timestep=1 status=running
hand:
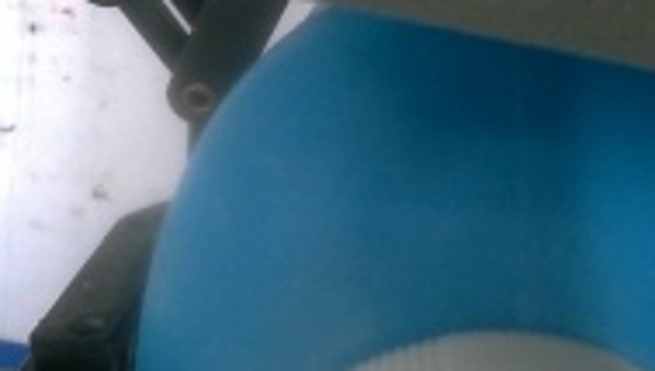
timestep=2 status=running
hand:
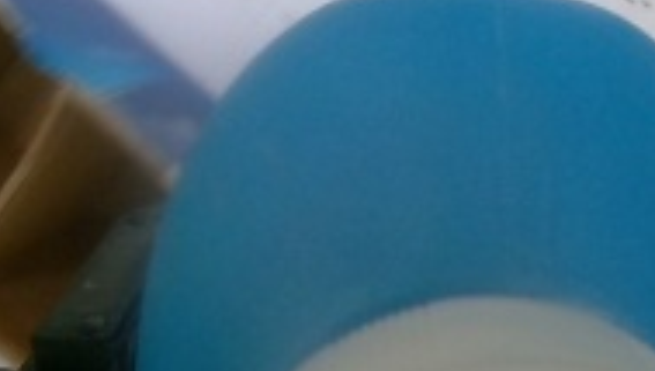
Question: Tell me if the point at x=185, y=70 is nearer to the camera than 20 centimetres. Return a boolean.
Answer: false

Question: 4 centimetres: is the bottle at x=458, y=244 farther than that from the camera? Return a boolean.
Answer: true

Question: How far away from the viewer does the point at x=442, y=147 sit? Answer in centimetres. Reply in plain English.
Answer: That's 8.0 centimetres.

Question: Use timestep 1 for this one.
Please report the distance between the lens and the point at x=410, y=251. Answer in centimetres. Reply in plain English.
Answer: Estimated at 6.5 centimetres.

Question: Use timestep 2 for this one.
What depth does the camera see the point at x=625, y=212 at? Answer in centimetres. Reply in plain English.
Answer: About 8.0 centimetres.

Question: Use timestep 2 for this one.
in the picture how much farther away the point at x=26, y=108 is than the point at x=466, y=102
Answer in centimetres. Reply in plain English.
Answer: By about 34.9 centimetres.

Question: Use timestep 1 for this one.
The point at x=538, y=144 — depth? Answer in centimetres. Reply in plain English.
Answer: I'd estimate 6.7 centimetres.

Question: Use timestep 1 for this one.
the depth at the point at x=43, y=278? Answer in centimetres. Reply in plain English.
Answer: I'd say 34.7 centimetres.

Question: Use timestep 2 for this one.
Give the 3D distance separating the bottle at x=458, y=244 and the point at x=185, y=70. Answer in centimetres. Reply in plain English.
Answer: 36.8 centimetres or so.

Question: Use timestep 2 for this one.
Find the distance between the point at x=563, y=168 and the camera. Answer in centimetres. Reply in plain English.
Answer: Depth: 8.0 centimetres.

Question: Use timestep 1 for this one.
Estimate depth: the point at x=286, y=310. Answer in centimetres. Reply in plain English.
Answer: Around 6.7 centimetres.

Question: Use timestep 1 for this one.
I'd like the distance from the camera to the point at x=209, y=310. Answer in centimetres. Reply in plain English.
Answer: 7.0 centimetres, roughly.

